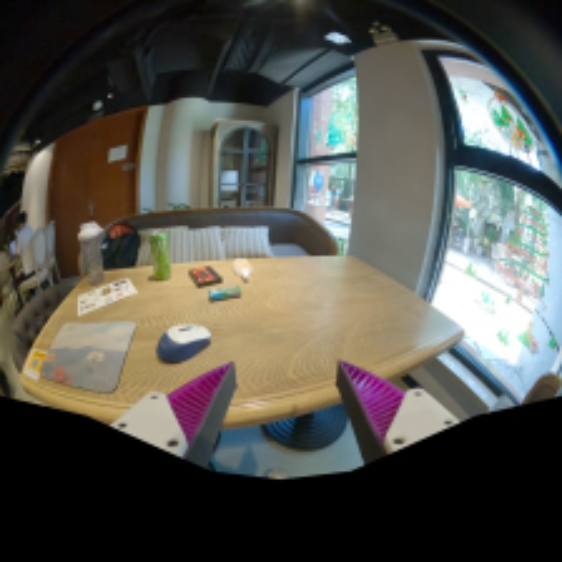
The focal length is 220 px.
Q1. Please give distance of the dark box at <204, 274> from the surface at <435, 312>. If it isn't there, say 'can't see it'.
A1. A string stretched from the dark box at <204, 274> to the surface at <435, 312> would measure 28.5 inches.

Q2. Who's farther from the camera here, the surface at <297, 227> or the surface at <139, 166>?
A2. Of the surface at <297, 227> and the surface at <139, 166>, the more remote from the camera is the surface at <139, 166>.

Q3. Locate a grey computer mouse and estimate the distance from the camera (inches). If it isn't there, say 'can't see it'.
A3. <186, 342>, 13.6 inches

Q4. Where in the image do you see the green bottle, and how far from the camera (in inches)? If it isn't there, say 'can't see it'.
A4. <161, 254>, 23.7 inches

Q5. So how far away from us is the surface at <186, 217> in this picture?
A5. Looking through the camera, the surface at <186, 217> is about 62.3 inches away.

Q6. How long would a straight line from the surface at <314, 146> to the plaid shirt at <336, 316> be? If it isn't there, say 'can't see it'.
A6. can't see it

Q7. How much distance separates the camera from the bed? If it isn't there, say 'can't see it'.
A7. can't see it

Q8. Quick one: the surface at <179, 372> or the sofa at <239, 219>, which is farther out from the camera? If it isn't there, say 'can't see it'.
A8. Of the two, the sofa at <239, 219> and the surface at <179, 372>, the farther is the sofa at <239, 219>.

